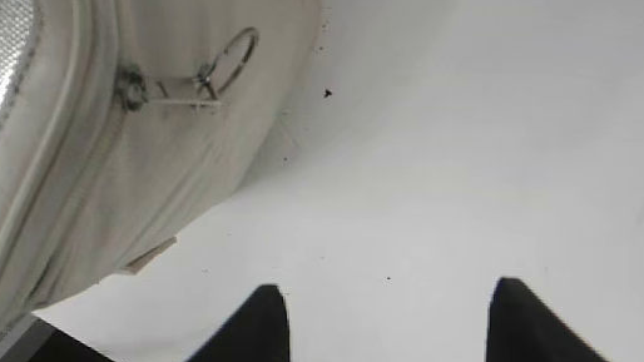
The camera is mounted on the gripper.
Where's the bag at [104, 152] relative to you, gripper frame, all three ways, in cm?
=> Travel 6.9cm to the left, 2.2cm up and 4.6cm forward.
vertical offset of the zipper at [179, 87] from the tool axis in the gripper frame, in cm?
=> The gripper's vertical error to the zipper at [179, 87], expressed in its own frame, is 3.1cm up.
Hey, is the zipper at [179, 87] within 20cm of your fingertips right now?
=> yes
